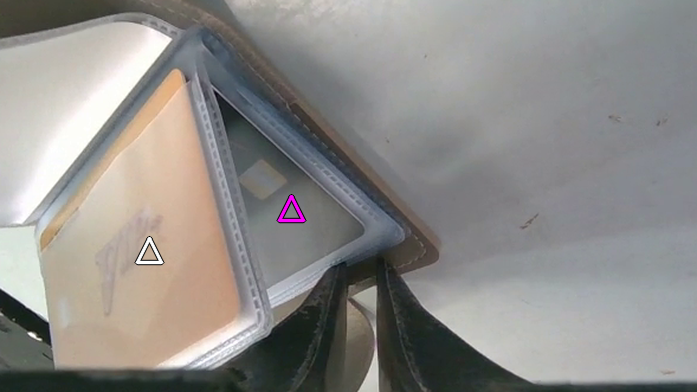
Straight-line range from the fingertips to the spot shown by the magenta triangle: 32 mm.
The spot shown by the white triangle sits 60 mm from the gripper's fingertips.
